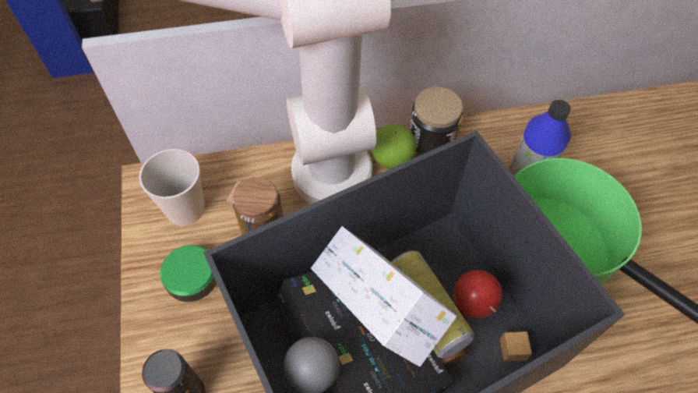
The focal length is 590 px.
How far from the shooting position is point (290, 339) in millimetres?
877

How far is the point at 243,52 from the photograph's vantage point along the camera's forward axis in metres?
1.029

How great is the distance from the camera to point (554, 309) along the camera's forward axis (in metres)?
0.805

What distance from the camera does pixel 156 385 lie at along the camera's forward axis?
2.337 ft

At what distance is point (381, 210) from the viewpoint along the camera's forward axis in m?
0.846

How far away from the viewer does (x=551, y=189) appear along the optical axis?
98.4 centimetres

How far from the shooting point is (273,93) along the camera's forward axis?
1.131m

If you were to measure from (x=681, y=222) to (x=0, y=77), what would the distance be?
241.1 cm

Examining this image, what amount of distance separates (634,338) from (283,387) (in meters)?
0.530

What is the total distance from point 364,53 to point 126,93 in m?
0.436

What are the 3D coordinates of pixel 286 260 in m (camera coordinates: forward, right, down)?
(0.822, -0.088, 0.089)

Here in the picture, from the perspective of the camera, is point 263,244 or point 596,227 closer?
point 263,244

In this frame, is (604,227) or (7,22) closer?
(604,227)

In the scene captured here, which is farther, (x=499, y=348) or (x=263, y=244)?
(x=499, y=348)

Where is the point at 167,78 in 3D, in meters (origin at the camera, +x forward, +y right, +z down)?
(1.046, -0.324, -0.210)

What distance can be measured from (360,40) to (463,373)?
19.34 inches

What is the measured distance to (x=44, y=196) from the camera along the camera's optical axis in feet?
6.711
